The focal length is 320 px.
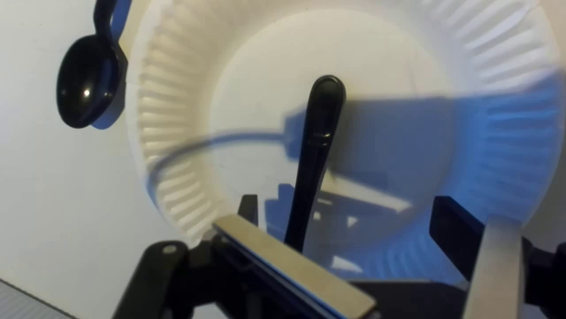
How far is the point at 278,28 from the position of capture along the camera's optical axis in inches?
6.68

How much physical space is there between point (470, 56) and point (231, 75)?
0.12 metres

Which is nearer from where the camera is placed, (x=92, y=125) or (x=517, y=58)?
(x=517, y=58)

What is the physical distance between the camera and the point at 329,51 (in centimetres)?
16.9

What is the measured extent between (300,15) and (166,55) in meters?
0.08

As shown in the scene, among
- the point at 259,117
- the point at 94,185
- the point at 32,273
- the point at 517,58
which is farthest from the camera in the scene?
the point at 32,273

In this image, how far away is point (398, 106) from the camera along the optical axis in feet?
0.56

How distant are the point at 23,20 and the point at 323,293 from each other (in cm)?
23.6

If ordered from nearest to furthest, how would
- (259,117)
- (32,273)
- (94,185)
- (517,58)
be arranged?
(517,58), (259,117), (94,185), (32,273)

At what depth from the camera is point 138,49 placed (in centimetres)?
17.6

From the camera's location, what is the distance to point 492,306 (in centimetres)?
7.4

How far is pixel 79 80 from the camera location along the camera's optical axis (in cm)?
19.6

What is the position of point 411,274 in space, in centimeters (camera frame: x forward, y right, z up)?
(19.4, 7.5, -6.7)

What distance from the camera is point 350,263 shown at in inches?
8.11

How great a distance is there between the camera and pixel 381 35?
0.526ft

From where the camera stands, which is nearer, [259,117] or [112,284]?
[259,117]

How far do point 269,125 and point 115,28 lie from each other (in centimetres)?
10.4

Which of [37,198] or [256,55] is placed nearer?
[256,55]

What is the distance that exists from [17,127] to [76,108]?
0.193 feet

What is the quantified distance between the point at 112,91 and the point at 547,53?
0.23 meters

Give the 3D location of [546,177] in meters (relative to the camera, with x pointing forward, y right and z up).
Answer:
(0.161, 0.130, -0.008)

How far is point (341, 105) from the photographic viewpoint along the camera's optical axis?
169mm

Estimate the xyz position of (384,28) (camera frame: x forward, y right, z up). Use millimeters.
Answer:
(159, 49, 65)
